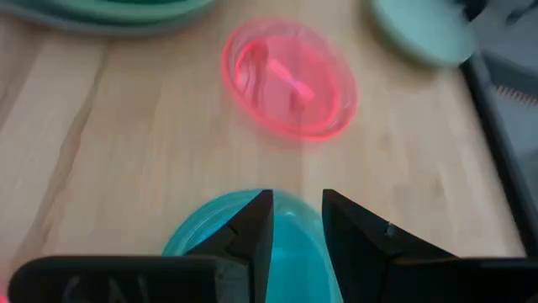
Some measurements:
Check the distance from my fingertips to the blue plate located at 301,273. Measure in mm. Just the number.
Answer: 140
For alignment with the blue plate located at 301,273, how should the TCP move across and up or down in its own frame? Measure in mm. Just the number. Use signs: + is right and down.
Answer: 15, 115
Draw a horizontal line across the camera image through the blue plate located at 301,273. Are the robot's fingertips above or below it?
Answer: above
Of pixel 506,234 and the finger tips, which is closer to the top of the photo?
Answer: the finger tips
